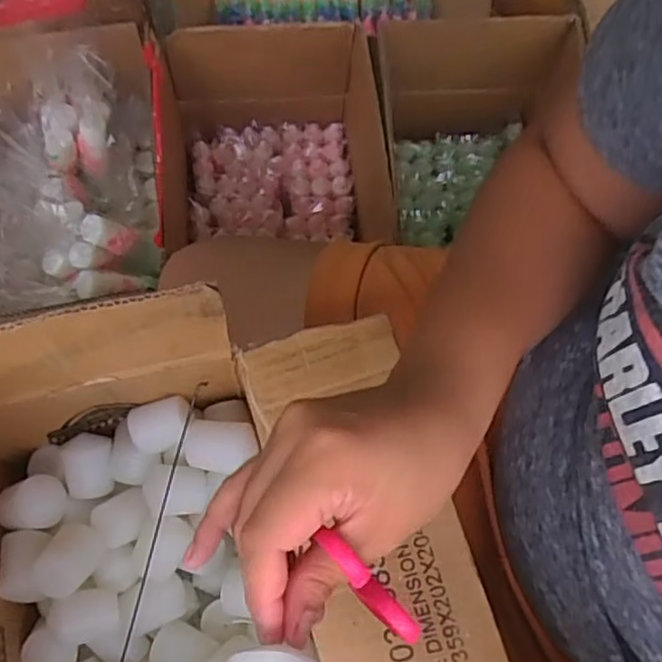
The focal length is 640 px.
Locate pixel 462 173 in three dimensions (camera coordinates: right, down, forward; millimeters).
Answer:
(194, -232, 1001)

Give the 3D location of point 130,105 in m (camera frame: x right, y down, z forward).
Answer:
(-0.294, -0.326, 0.961)

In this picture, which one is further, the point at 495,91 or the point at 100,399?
the point at 495,91

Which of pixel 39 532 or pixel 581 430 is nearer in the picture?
pixel 581 430

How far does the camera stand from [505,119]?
105.5 cm

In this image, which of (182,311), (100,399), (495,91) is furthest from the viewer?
(495,91)

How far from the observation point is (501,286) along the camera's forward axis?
0.324 metres

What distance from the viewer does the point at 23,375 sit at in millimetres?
359

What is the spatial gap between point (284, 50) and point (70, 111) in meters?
0.303

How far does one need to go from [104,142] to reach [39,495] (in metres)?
0.612

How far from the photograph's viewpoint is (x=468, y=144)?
102.6cm

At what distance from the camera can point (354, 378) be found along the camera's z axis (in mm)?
396

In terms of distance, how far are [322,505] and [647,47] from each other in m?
0.213

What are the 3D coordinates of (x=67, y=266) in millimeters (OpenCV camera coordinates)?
(-348, -83, 843)

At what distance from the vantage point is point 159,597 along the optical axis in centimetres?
44.9

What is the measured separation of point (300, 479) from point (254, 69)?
809 millimetres

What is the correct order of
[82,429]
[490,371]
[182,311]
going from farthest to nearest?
[82,429] > [182,311] > [490,371]

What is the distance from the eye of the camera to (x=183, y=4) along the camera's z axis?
37.59 inches

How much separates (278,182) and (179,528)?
63.3cm

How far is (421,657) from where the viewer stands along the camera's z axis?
335mm

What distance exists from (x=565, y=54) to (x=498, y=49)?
0.092 meters

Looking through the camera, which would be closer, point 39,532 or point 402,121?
point 39,532

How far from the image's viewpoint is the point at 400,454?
0.239 metres
